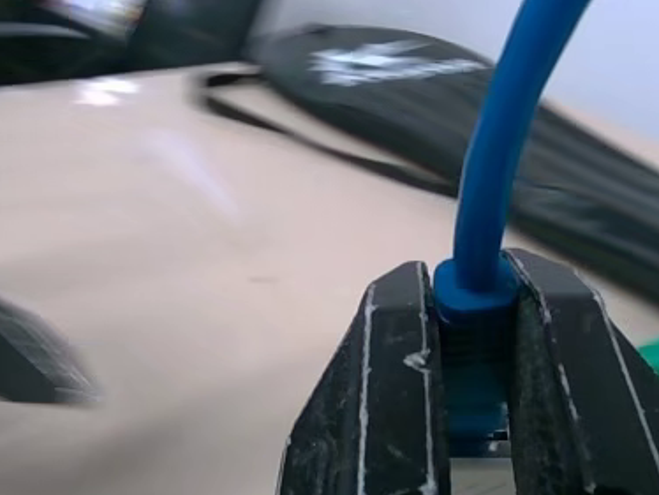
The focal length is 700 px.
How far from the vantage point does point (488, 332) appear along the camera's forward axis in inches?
3.26

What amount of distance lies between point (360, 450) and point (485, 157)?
3.4cm

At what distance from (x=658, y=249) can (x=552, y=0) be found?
1.348ft

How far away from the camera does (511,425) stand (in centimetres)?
8.4

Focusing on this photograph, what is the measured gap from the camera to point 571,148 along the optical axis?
582 mm

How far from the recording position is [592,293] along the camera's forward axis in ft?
0.254

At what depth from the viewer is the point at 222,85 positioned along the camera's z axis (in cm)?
67.8

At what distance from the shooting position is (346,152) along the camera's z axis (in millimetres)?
557

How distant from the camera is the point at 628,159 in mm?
592

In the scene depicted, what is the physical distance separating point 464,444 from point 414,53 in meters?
0.674

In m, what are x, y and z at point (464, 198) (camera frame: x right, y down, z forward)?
(0.016, -0.006, 0.079)

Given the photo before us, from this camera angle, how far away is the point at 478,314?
0.081 metres

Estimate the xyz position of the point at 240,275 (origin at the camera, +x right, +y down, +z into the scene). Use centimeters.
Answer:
(-5.1, 1.6, 41.3)

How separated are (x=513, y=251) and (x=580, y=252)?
376 millimetres

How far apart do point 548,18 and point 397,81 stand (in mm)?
593

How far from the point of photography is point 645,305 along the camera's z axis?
0.397 m

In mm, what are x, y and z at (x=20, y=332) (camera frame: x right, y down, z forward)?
(-92, 25, 218)
